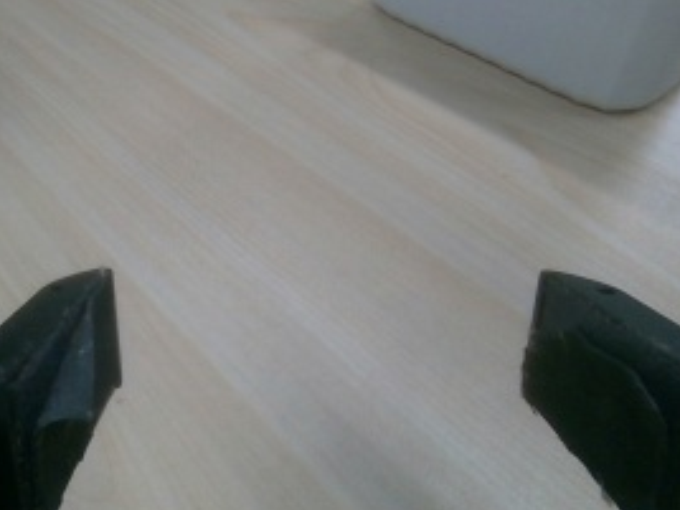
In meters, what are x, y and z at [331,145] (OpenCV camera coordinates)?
(-0.004, -0.045, 0.230)

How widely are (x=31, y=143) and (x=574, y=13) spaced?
9.00 inches

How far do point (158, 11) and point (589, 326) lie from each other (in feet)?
0.937

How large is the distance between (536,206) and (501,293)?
40mm

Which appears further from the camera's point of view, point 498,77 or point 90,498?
point 498,77

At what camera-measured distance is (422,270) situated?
0.639ft

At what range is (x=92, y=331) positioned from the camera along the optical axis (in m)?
0.081

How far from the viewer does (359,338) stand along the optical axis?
180mm

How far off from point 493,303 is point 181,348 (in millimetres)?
104

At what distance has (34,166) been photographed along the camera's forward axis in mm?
228

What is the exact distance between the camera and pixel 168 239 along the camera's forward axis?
20.4 centimetres

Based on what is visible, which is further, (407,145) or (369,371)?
(407,145)

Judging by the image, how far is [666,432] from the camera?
0.074 metres

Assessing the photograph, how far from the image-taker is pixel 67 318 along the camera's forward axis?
0.074 m

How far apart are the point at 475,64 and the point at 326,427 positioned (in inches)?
6.95

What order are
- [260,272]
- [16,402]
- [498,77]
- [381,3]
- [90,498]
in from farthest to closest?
[381,3] → [498,77] → [260,272] → [90,498] → [16,402]

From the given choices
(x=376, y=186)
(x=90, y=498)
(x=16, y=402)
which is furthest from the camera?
(x=376, y=186)

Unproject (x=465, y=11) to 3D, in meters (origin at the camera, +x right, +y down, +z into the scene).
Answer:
(0.052, -0.103, 0.242)

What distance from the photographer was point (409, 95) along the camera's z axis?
246 millimetres

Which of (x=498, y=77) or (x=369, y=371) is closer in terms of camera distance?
(x=369, y=371)

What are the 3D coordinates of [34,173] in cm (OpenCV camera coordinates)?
(-13.3, -3.6, 22.6)

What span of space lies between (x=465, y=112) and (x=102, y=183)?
0.155 m

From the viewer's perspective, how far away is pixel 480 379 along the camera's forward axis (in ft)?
0.566
